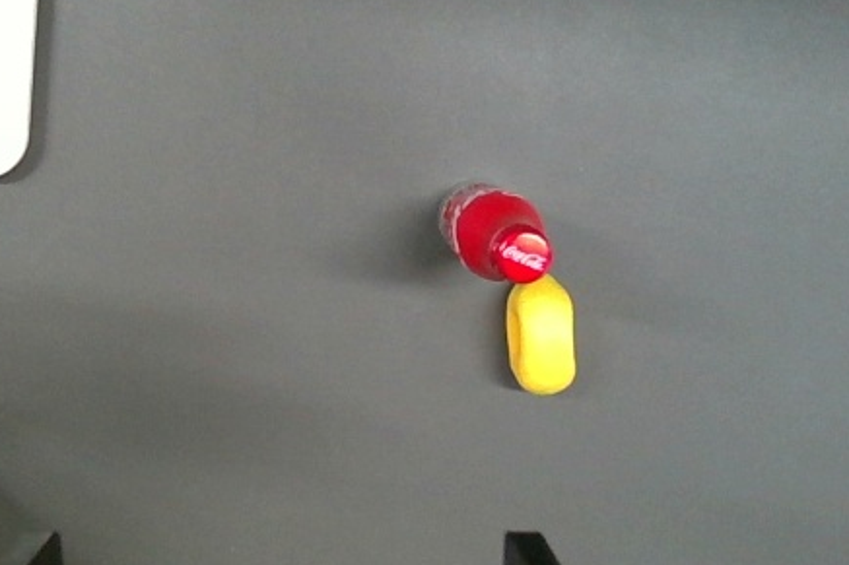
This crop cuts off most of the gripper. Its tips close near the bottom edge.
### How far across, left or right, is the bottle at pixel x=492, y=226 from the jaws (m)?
0.099 metres to the right or so.

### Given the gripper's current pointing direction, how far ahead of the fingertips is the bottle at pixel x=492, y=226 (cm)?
Around 25.4 centimetres to go.

